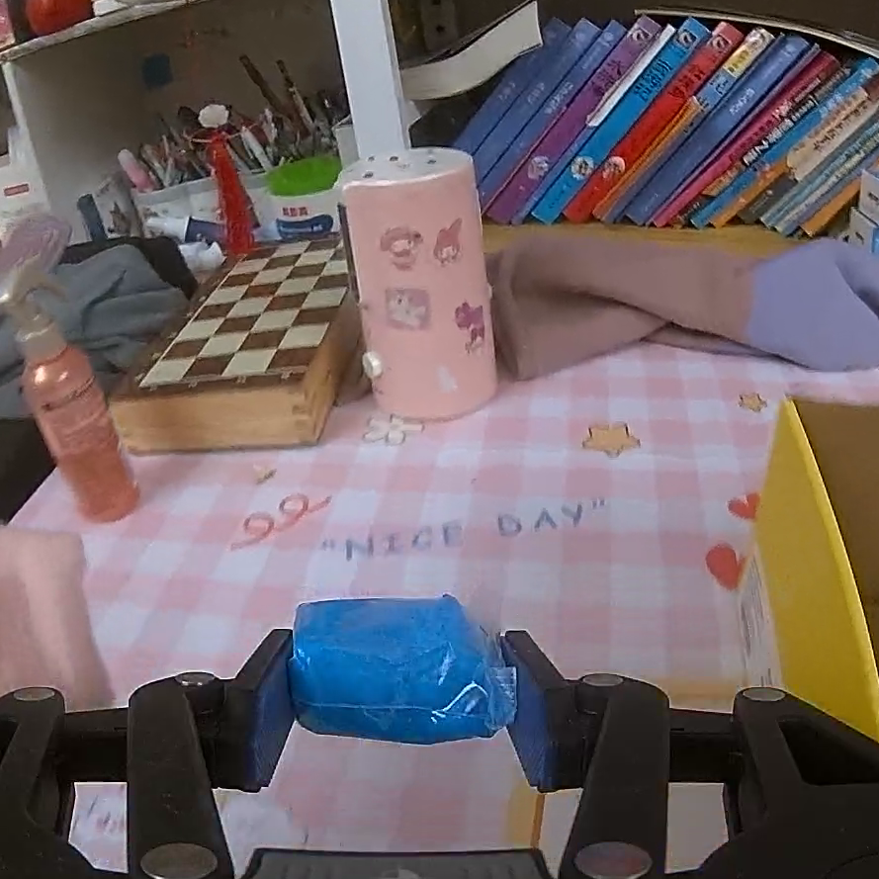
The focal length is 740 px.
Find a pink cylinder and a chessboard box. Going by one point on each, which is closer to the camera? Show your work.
Pink cylinder: pixel (410, 209), depth ≈ 39.5 cm
Chessboard box: pixel (234, 414), depth ≈ 46.5 cm
Comparison: 39.5 < 46.5
Closer: pink cylinder
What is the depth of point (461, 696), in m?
0.12
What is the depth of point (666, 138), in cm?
55.3
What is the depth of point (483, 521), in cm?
39.7
